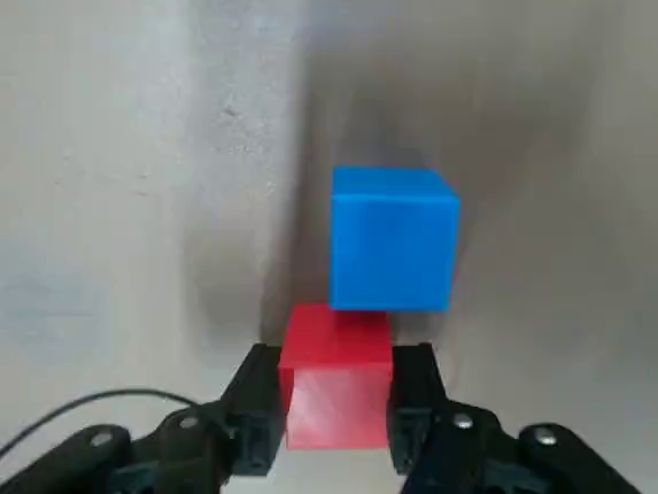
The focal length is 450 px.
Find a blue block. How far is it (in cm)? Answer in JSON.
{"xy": [394, 215], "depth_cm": 12.1}
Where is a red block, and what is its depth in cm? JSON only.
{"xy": [335, 368], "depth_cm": 12.5}
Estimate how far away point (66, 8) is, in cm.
13.0
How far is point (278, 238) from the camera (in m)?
0.157
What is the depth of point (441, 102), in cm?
14.5
